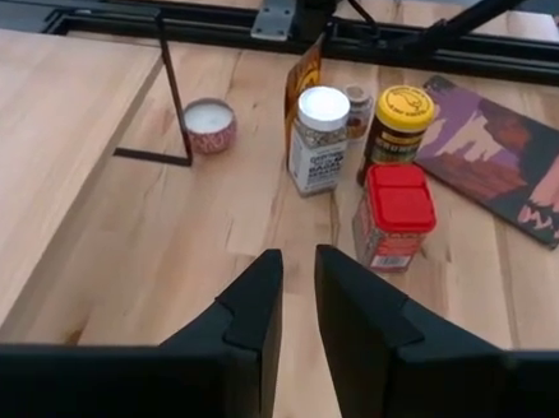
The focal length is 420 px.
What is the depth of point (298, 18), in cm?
54.3
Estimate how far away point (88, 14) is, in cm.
60.7
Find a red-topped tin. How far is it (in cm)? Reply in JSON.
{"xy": [395, 218], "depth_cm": 31.7}
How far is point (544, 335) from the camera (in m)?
0.344
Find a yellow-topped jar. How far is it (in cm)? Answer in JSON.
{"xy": [406, 107], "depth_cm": 35.3}
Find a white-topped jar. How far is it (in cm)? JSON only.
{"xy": [318, 134], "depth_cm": 36.3}
